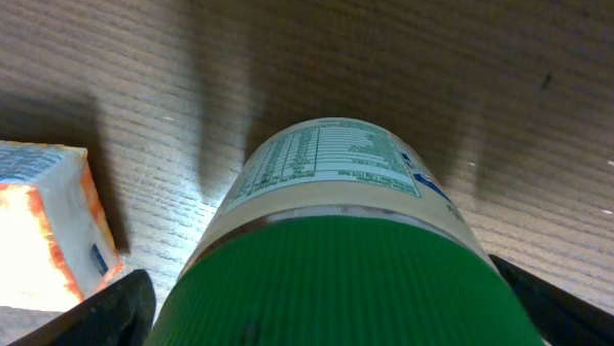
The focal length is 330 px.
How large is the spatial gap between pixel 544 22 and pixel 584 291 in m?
0.103

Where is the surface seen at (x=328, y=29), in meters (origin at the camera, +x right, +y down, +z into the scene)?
(0.006, -0.042, 0.096)

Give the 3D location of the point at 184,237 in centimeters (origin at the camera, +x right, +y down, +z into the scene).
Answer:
(-4.7, 2.5, 12.8)

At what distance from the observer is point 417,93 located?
0.102 metres

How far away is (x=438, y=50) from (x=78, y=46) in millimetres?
110

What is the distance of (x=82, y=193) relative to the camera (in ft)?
0.366

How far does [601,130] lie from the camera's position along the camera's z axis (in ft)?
0.337

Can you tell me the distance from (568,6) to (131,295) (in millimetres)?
136

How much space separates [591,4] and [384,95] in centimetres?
5.9

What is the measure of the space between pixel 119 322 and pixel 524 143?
0.123m

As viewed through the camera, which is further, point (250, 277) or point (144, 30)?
point (144, 30)

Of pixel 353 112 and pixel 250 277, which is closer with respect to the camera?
pixel 250 277

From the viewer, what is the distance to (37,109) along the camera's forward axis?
11.1 cm

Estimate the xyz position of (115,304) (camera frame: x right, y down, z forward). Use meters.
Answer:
(-0.042, 0.029, 0.073)

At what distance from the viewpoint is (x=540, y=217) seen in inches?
4.55

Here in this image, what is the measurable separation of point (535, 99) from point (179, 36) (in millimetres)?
109

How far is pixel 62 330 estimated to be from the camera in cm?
6.1

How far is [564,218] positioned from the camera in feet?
0.378

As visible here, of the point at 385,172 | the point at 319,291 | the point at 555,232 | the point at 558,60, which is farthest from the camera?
the point at 555,232

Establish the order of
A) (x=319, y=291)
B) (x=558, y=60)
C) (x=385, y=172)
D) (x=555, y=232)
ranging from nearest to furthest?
(x=319, y=291), (x=385, y=172), (x=558, y=60), (x=555, y=232)

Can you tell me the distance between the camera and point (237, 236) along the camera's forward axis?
63 mm

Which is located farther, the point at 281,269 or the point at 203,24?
the point at 203,24

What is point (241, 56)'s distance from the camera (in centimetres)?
10.1
